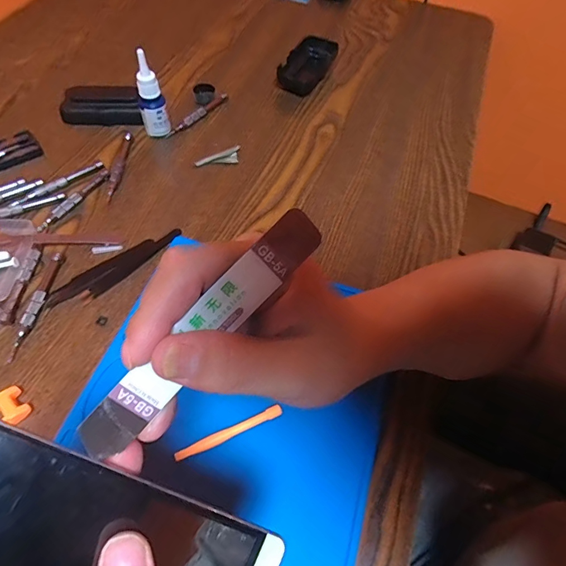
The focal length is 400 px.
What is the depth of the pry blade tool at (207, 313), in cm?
15.3
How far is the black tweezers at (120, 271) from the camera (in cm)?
37.9
